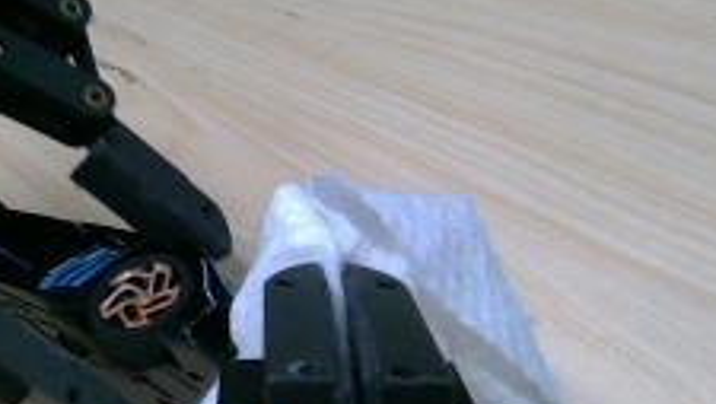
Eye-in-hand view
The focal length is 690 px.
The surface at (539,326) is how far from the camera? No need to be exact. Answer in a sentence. Looking through the camera, the surface at (539,326) is about 8 in away.
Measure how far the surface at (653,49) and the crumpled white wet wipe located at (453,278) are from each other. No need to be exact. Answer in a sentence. A string stretched from the surface at (653,49) to the crumpled white wet wipe located at (453,278) would measure 8 in.
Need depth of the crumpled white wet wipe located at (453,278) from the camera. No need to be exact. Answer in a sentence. Measured from the camera, the crumpled white wet wipe located at (453,278) is 5 in away.
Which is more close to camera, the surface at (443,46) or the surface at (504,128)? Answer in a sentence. Between the surface at (443,46) and the surface at (504,128), the lens is nearest to the surface at (504,128).
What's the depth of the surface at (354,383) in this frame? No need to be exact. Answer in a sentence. From where the picture was taken, the surface at (354,383) is about 3 in away.
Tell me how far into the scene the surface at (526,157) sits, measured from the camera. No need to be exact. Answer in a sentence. Looking through the camera, the surface at (526,157) is about 10 in away.
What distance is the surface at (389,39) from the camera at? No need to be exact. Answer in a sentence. The camera's distance to the surface at (389,39) comes out to 13 in.
